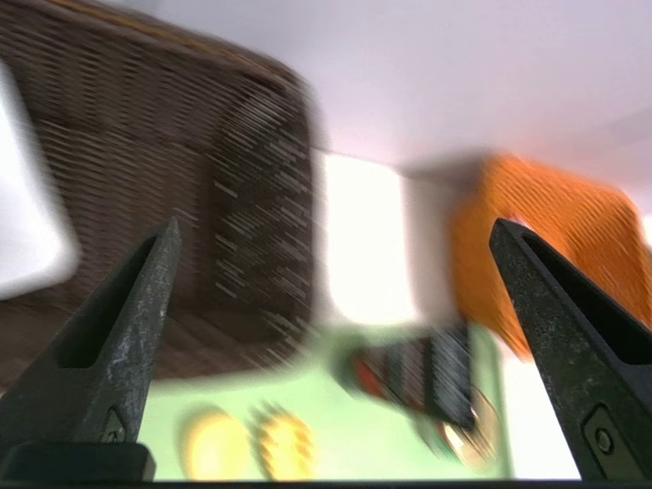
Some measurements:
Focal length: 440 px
Point (568, 390) or point (500, 90): which one is farther away from the camera?
A: point (568, 390)
B: point (500, 90)
Answer: B
Point (627, 354) or point (185, 172): which one is farther away from the camera?
A: point (185, 172)
B: point (627, 354)
Answer: A
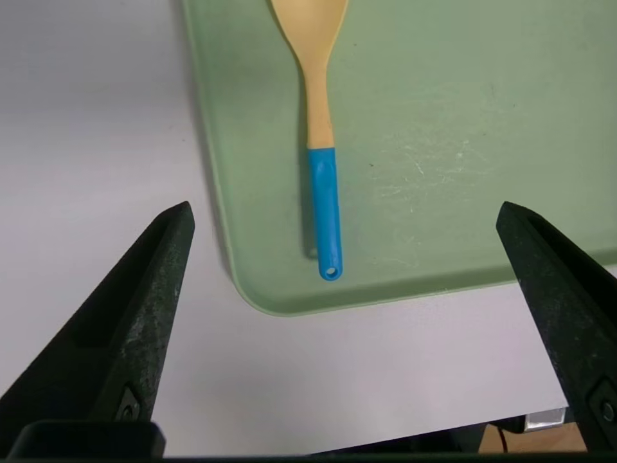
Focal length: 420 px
Point (213, 403) or point (178, 76): which one is farther away from the camera?
A: point (178, 76)
B: point (213, 403)
Answer: B
Point (454, 316) or point (103, 81): which one is farther away from the camera?
A: point (454, 316)
B: point (103, 81)
Answer: A
